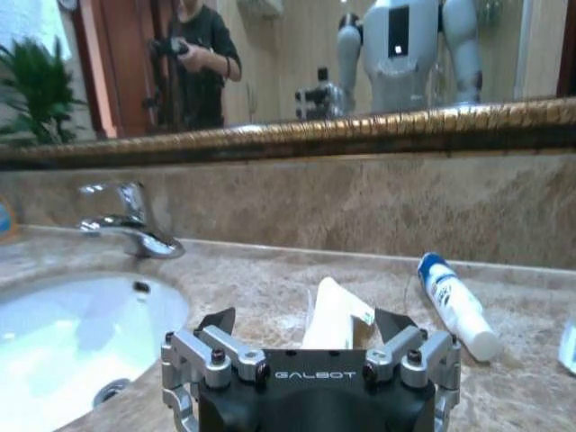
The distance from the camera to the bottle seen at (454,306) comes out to 30.9 centimetres.
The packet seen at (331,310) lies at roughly 29.7 centimetres from the camera.
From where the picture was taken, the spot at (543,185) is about 39.4 centimetres away.
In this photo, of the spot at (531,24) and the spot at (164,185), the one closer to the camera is the spot at (164,185).
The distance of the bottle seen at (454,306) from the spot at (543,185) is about 21.6 centimetres.
